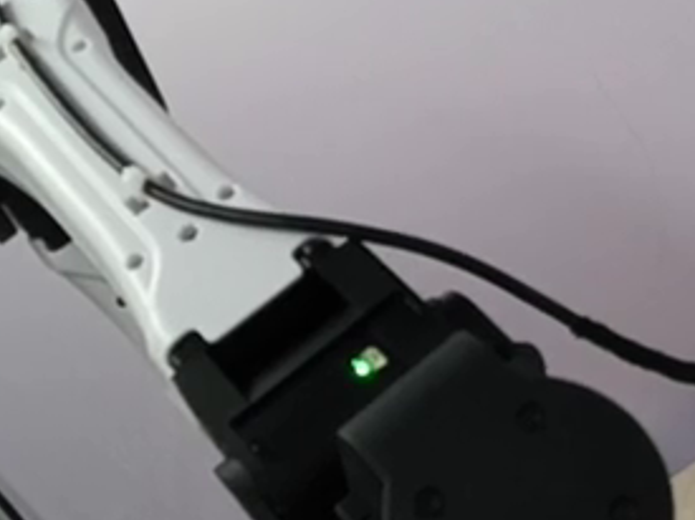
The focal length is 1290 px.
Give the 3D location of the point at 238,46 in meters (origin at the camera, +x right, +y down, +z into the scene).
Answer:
(-0.069, -0.135, 0.814)

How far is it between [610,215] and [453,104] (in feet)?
0.400

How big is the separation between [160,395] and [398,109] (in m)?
0.244

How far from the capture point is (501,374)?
0.258 meters

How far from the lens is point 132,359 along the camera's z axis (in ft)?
2.776

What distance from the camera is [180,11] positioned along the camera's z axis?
2.668 ft

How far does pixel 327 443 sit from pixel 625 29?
0.533 meters

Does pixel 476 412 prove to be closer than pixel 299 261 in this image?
Yes

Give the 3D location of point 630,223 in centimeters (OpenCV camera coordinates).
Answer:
(18.0, -2.4, 81.0)

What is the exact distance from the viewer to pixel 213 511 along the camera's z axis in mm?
858

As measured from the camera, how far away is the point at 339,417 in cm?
33.6

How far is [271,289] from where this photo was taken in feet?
1.199

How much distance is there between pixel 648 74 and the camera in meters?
0.799

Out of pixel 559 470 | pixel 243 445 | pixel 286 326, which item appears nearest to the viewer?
pixel 559 470

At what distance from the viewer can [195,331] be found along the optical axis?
0.362 metres

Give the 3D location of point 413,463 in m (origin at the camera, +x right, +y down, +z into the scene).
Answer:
(0.013, 0.040, 0.252)

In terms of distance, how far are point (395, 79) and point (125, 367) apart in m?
0.258

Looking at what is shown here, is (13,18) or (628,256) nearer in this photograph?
(13,18)

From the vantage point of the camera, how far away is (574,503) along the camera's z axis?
9.57 inches

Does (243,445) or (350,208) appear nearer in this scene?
(243,445)

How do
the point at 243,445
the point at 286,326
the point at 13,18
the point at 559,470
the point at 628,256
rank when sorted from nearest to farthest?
1. the point at 559,470
2. the point at 243,445
3. the point at 286,326
4. the point at 13,18
5. the point at 628,256

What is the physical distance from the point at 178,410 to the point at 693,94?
39.2cm

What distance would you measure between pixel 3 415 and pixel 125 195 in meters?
0.503
